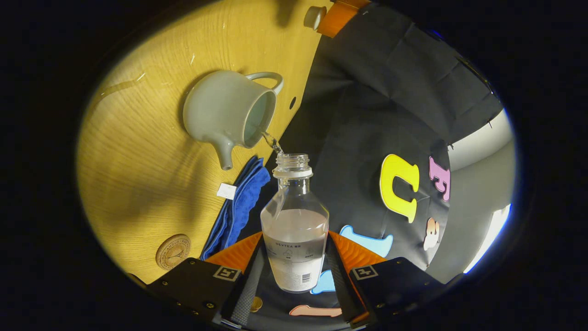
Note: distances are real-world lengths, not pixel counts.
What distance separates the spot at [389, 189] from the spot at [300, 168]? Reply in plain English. The estimated distance from the spot at [300, 168] to the spot at [389, 189] is 524 mm.
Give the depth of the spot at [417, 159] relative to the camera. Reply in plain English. The distance from the camera to the spot at [417, 159] comes out to 549 mm.
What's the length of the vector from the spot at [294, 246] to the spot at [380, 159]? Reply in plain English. The segment joining the spot at [294, 246] and the spot at [380, 159] has a length of 567 mm.
